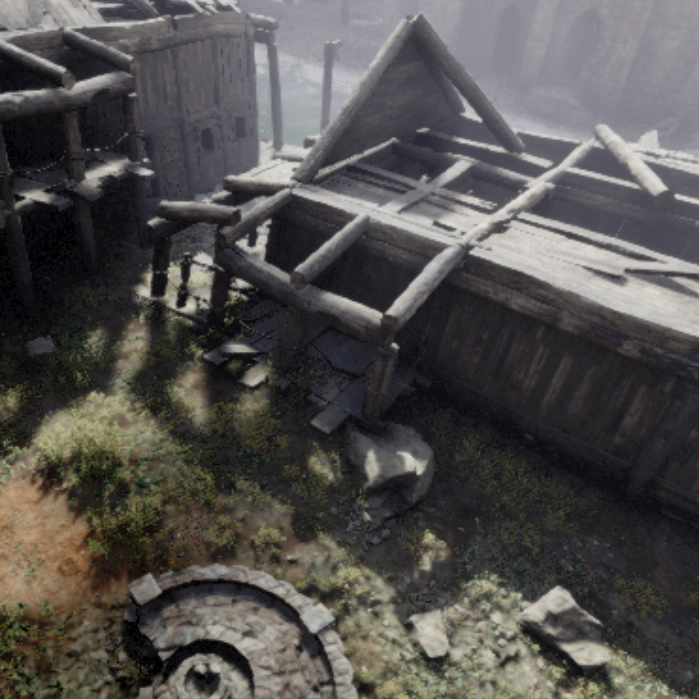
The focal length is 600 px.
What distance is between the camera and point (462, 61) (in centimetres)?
4272

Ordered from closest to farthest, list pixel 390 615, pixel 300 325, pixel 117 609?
pixel 117 609, pixel 390 615, pixel 300 325

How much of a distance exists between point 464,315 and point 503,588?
5.44 metres

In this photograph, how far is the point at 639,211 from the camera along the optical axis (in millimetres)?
16721

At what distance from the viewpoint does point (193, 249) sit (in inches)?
790

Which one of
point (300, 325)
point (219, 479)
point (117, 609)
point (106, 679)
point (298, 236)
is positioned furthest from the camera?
point (298, 236)

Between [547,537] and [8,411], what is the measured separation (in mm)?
11118

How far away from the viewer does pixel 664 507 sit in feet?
40.7

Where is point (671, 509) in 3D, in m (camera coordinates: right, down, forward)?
(6.10, 3.12, 12.34)

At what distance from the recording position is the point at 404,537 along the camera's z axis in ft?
35.7

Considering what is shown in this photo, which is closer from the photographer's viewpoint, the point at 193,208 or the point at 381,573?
the point at 381,573

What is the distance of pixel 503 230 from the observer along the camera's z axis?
1427 centimetres

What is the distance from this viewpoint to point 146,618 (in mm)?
8772

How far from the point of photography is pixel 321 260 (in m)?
12.6

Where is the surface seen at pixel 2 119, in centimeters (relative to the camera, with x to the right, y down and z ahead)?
(-776, -511, 1279)

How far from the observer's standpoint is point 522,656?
31.7ft

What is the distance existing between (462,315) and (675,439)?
176 inches

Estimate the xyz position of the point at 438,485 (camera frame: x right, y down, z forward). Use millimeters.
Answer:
(1676, 2707, 12114)

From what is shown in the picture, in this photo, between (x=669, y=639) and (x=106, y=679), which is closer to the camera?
(x=106, y=679)

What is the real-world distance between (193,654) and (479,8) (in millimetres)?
42838

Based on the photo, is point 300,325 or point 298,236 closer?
point 300,325

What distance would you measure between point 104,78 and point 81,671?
13910 mm

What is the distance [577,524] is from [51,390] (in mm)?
11251
